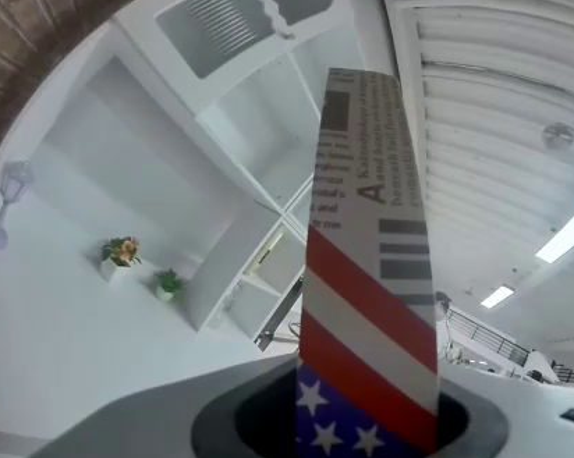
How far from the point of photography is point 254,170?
2.887ft

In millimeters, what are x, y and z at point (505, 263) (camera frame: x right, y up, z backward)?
(3023, -431, -1914)

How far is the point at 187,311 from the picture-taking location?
740mm

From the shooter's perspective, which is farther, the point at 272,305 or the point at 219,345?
the point at 272,305

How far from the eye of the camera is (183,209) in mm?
801

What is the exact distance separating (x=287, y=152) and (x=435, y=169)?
6.321 feet

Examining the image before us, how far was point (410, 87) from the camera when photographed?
4.205 feet

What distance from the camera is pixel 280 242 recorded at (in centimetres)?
103.7

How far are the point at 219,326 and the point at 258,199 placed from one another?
50.8 centimetres

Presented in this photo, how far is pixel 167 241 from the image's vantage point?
804 millimetres

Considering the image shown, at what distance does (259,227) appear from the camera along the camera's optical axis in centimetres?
75.9

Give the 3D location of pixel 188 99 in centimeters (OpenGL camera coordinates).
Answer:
(-22.4, 28.0, -43.1)

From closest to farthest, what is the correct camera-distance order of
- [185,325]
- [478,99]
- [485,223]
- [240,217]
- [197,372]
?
[197,372] → [185,325] → [240,217] → [478,99] → [485,223]

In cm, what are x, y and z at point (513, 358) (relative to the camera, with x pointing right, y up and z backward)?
(502.4, -298.1, -244.6)

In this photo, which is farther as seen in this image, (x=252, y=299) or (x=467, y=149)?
(x=467, y=149)

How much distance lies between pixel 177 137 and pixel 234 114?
21.0 centimetres

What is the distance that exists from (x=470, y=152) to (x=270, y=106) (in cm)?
186.6

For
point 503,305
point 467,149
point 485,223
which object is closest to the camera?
point 467,149

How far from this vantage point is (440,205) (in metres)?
2.240

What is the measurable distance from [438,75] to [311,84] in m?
1.218

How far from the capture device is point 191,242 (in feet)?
2.842

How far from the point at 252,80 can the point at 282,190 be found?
1.385 ft

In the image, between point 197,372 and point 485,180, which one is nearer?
point 197,372
